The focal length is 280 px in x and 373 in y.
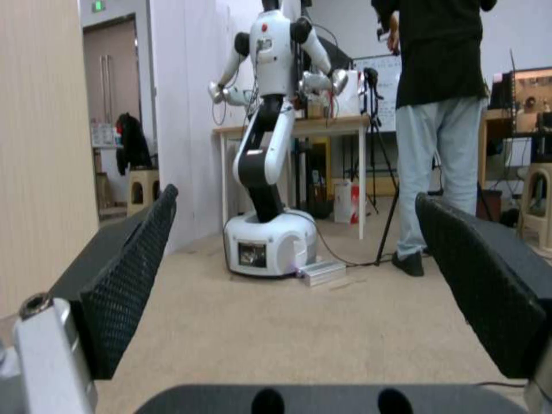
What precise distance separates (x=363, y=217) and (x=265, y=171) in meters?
1.03

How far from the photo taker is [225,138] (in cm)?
234.1

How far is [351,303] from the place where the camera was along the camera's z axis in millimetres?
1197

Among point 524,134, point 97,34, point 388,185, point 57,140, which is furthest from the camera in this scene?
point 97,34

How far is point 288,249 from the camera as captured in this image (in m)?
1.43

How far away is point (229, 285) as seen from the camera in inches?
56.00

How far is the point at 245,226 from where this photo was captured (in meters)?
1.47

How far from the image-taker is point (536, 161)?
1774mm

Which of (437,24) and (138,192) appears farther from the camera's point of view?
(138,192)

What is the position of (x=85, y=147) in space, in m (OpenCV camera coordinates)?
(-1.044, -0.245, 1.508)

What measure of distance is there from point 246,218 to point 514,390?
3.883 feet

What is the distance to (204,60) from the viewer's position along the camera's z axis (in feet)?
7.63

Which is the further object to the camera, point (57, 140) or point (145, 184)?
point (145, 184)

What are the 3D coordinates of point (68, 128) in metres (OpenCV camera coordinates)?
(-1.081, -0.307, 1.431)

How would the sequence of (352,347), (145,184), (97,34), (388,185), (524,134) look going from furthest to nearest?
(97,34), (388,185), (145,184), (524,134), (352,347)

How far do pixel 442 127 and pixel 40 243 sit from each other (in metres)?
2.00

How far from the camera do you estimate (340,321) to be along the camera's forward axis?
42.00 inches

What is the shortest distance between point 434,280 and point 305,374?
2.901ft

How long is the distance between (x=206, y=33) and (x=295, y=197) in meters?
1.50

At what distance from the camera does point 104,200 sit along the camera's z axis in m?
4.09

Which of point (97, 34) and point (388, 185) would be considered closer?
point (388, 185)

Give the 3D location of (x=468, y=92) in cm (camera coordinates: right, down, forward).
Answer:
(86.4, -38.9, 125.6)

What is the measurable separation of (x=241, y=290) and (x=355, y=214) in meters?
1.46
